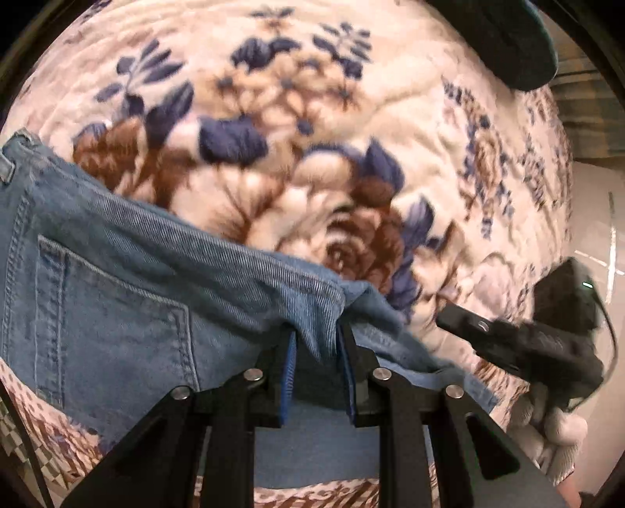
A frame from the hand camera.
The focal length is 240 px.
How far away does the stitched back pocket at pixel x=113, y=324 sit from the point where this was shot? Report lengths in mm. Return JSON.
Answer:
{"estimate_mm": 113}
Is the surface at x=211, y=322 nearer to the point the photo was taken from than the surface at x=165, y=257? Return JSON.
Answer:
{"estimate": false}
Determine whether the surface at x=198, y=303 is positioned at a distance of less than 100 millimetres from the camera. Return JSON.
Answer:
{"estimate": false}
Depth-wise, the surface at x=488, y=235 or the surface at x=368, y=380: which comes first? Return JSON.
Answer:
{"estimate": "surface at x=368, y=380"}
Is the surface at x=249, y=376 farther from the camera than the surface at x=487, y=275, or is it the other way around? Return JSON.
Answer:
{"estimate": "surface at x=487, y=275"}
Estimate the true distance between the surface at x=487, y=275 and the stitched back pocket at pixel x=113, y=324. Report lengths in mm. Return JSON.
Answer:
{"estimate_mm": 399}
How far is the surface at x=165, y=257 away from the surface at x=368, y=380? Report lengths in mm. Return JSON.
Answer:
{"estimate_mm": 116}
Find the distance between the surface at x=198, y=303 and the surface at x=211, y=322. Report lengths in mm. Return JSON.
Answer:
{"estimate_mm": 15}
